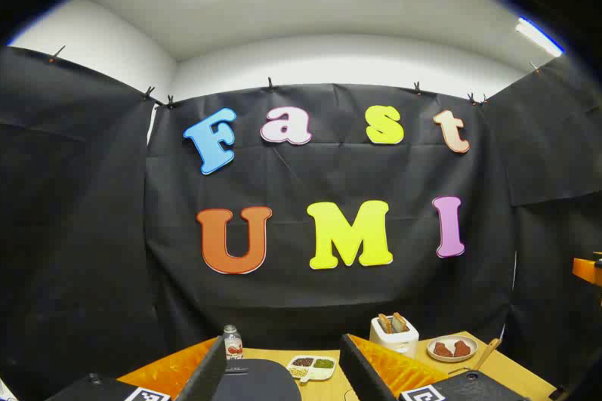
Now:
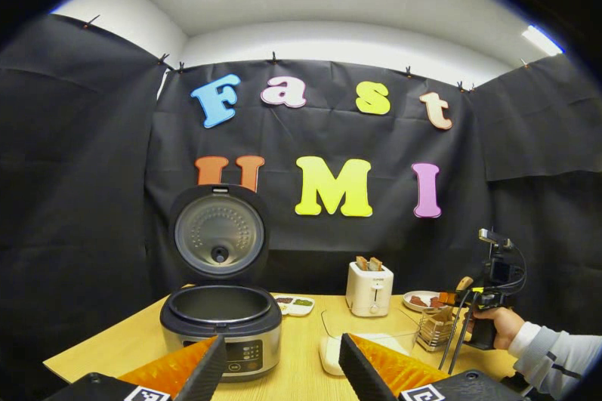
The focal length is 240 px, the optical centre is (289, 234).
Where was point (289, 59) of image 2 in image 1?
[287, 84]
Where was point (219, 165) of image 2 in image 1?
[223, 219]
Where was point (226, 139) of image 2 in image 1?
[227, 187]
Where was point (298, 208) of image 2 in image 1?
[313, 263]
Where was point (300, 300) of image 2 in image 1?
[320, 360]
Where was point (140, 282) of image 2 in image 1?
[153, 341]
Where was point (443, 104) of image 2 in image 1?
[458, 123]
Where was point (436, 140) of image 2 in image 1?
[454, 167]
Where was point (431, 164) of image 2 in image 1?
[452, 196]
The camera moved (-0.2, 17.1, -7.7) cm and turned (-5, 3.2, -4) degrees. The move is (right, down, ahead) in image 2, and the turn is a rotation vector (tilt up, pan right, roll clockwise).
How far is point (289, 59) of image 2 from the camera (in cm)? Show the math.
In image 1: (287, 84)
Lens distortion: too large to triangulate
Depth by eye ≈ 98.7 cm
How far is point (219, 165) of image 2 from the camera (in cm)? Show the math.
In image 1: (223, 219)
Lens distortion: too large to triangulate
Depth by eye ≈ 102.5 cm
